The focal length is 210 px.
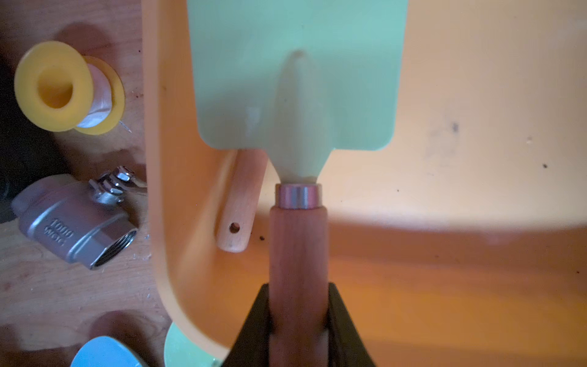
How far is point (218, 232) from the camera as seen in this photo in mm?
136

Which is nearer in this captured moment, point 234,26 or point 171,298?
point 234,26

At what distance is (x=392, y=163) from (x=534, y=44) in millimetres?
125

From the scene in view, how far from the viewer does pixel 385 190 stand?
16.1 centimetres

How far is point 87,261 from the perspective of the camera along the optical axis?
0.14 meters

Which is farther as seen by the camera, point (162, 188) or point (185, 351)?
point (185, 351)

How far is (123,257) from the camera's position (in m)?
0.18

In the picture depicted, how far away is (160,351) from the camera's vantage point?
192 millimetres

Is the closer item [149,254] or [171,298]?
[171,298]

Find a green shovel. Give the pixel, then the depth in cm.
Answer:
(295, 88), 7.4 cm

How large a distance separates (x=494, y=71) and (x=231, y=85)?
0.614 feet

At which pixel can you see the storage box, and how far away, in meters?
(444, 191), 0.160 meters

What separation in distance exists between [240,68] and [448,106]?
0.508ft

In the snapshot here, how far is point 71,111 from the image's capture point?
14.3cm

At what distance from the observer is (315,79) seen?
0.245 feet

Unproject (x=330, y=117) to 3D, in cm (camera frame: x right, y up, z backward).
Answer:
(1.3, 2.1, -7.8)

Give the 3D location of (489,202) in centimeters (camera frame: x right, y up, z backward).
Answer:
(15.0, -1.9, -16.0)

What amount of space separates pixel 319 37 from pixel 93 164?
0.21 metres

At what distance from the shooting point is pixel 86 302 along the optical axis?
0.19 m
